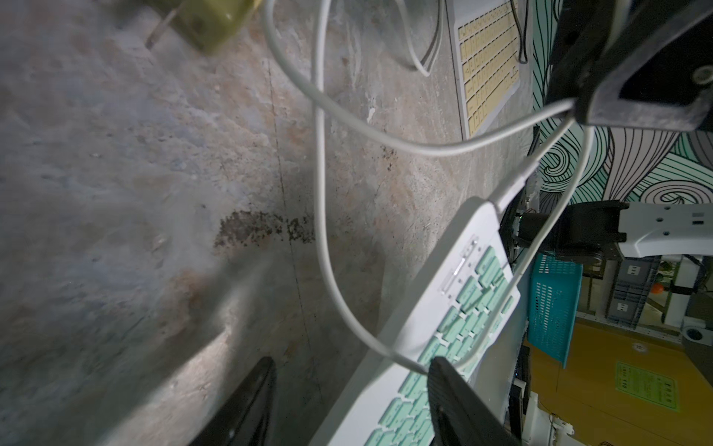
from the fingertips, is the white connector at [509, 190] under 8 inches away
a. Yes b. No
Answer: a
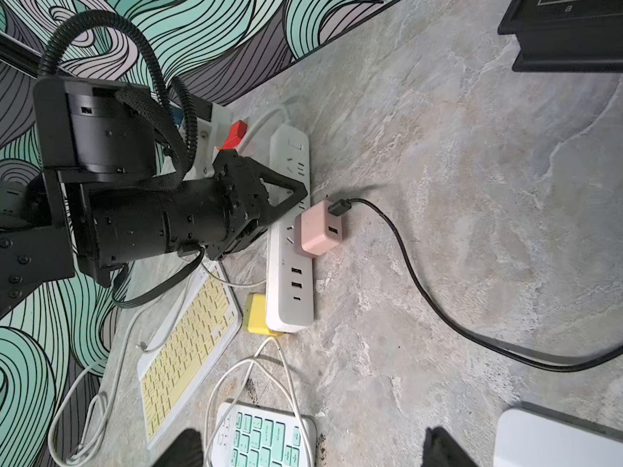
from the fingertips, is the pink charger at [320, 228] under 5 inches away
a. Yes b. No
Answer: b
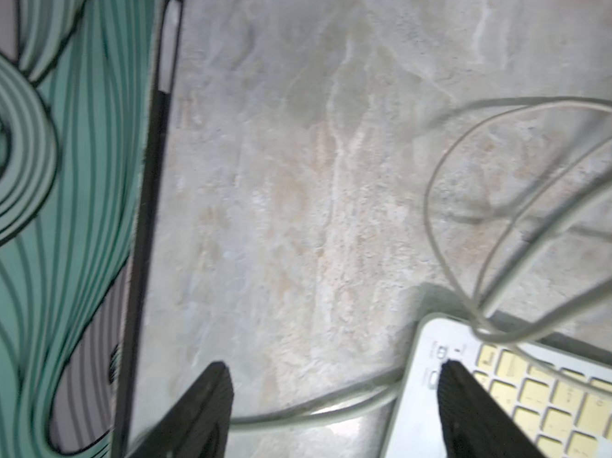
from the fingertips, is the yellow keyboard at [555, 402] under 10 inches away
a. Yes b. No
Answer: a
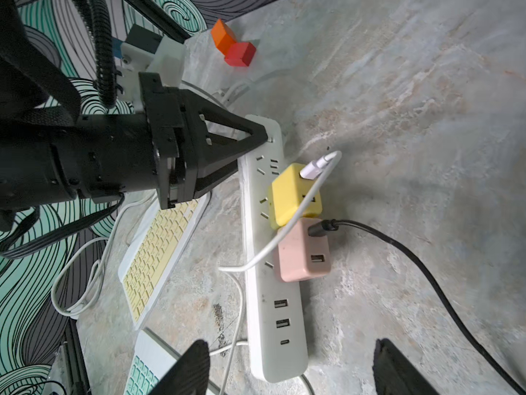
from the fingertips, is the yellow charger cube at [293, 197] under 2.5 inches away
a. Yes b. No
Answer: b
